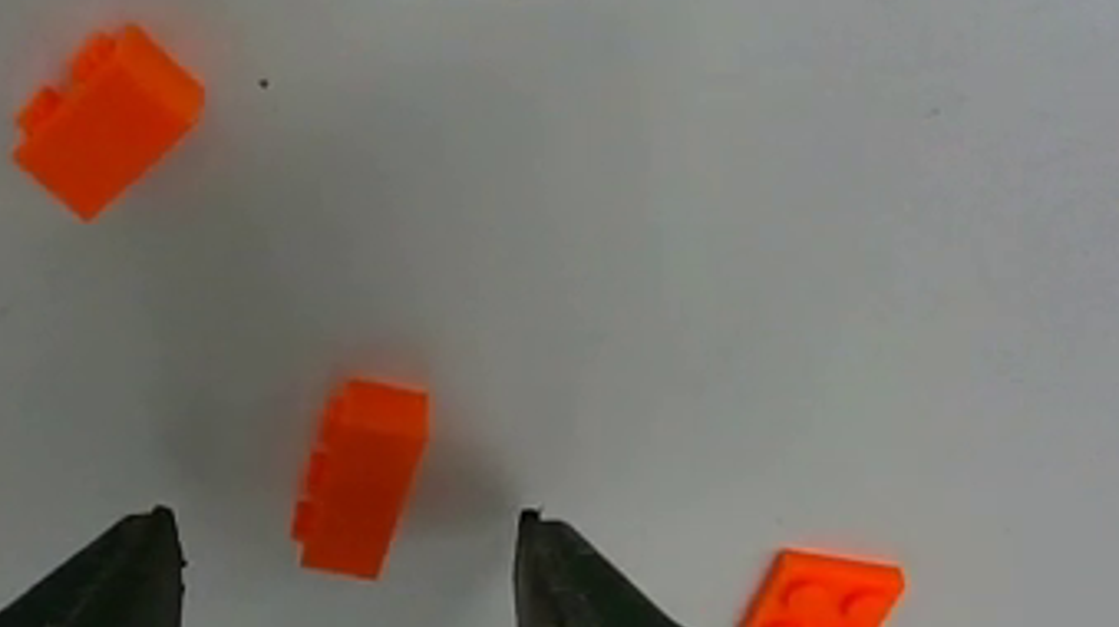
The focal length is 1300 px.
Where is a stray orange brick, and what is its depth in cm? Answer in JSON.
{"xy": [130, 103], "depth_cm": 11.8}
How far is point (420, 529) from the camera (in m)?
0.16
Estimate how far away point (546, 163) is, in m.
0.13
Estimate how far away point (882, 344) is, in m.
0.14
